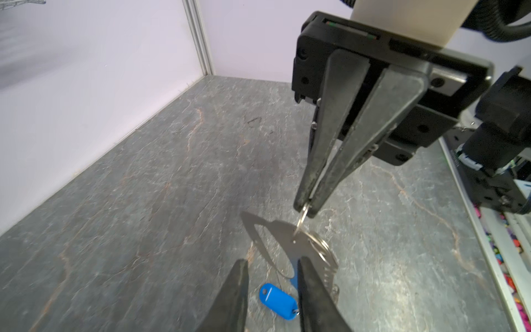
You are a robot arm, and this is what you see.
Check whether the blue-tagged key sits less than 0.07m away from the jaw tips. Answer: No.
